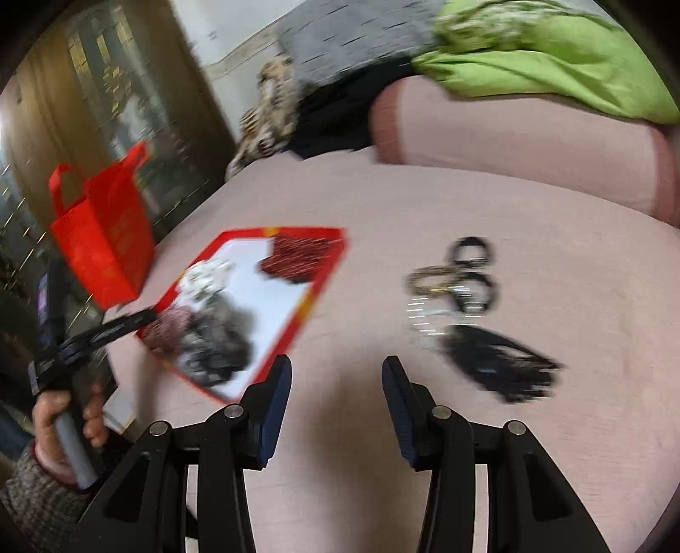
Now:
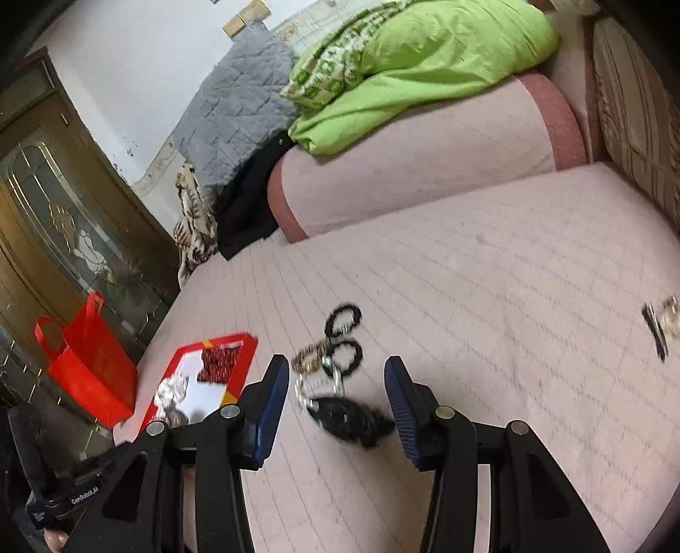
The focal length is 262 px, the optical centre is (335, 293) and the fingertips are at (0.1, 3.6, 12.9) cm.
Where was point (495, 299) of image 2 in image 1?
[611, 294]
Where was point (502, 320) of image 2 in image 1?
[616, 313]
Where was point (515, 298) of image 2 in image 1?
[628, 301]
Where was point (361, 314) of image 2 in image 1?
[494, 255]
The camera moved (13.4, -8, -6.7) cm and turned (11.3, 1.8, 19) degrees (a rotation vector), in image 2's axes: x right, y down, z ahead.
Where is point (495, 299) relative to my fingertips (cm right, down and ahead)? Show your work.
Match in image 1: (611, 294)
Lens distortion: too large to triangulate
Estimated depth ≈ 26.1 cm
Right of the camera ≈ 18.3 cm
Down from the camera ≈ 0.7 cm
Offset = (right, down, depth) − fingertips = (18.3, 0.7, 26.1) − (0.1, 3.6, 12.9) = (18.2, -2.9, 13.2) cm
Between the fingers? no
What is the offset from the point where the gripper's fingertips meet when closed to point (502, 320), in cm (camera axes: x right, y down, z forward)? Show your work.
Match in image 1: (616, 313)
Lens distortion: too large to triangulate
Estimated depth ≈ 23.9 cm
Right of the camera ≈ 17.8 cm
Down from the camera ≈ 2.8 cm
Offset = (right, down, depth) − fingertips = (17.8, 2.8, 23.9) − (0.1, 3.6, 12.9) = (17.7, -0.8, 11.0) cm
Between the fingers? no
